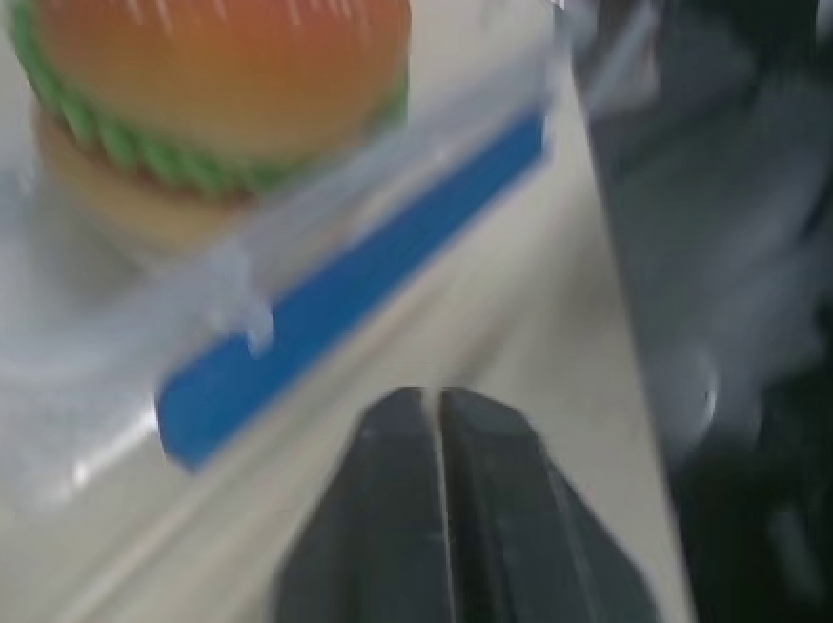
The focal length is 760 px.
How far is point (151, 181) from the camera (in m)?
0.161
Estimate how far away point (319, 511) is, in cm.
7.3
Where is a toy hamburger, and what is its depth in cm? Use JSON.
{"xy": [210, 46], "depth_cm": 14.3}
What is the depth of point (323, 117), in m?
0.158
